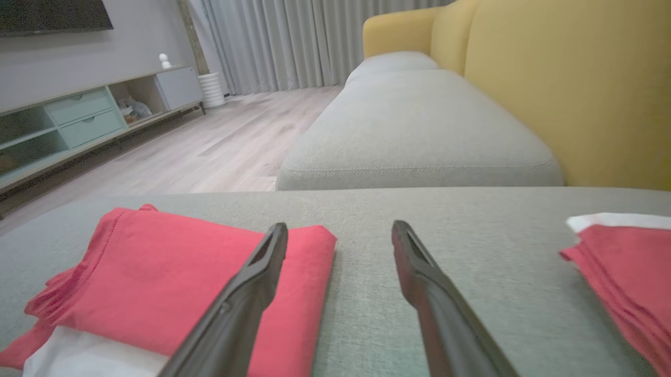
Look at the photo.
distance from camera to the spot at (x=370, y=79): 114.5 cm
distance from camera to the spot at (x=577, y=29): 44.1 cm
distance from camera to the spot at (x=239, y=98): 336.2 cm
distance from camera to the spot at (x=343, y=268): 21.7 cm
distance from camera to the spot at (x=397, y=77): 109.1 cm
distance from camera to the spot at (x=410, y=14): 216.0 cm
